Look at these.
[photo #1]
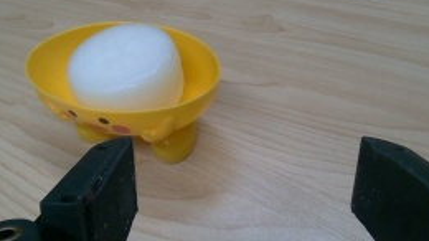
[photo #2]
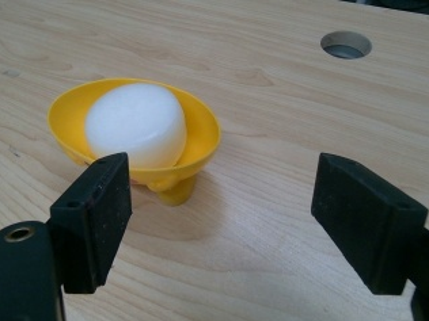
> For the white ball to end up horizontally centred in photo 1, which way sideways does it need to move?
Right
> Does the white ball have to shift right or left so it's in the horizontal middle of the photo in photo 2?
Right
